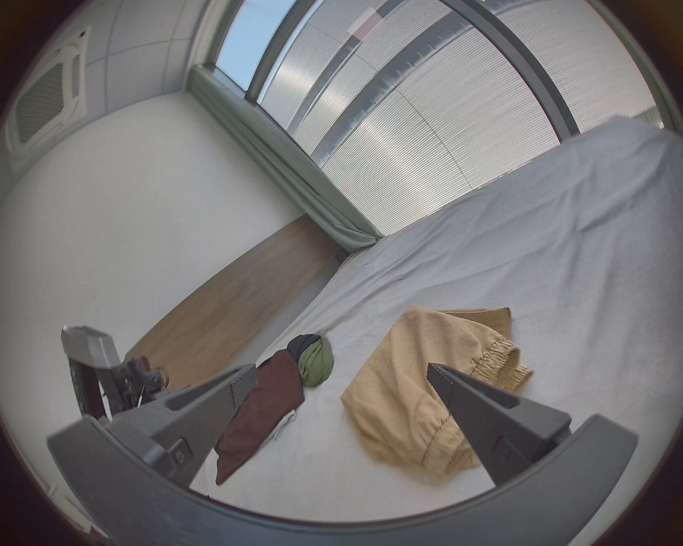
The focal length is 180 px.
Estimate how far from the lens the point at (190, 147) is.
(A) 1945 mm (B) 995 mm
B
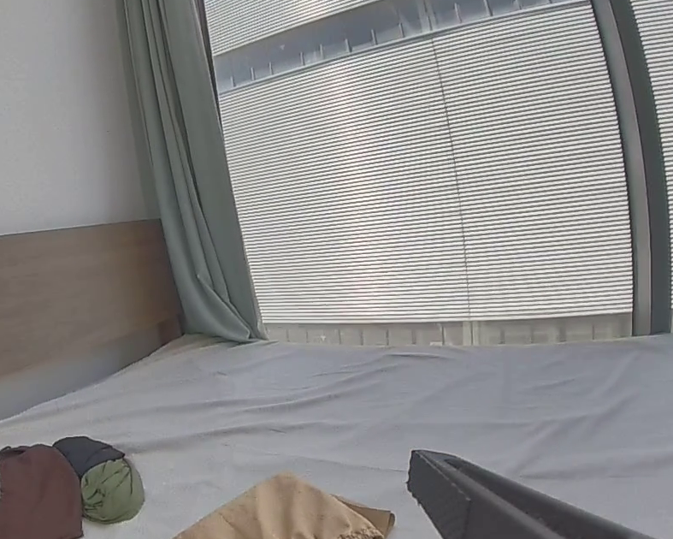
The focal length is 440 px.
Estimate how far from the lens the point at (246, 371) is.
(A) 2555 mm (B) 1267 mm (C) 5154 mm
B
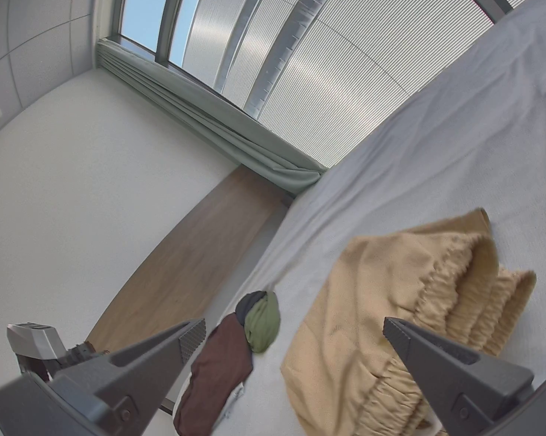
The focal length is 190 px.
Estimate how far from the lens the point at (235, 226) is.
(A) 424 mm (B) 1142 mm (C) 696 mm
B
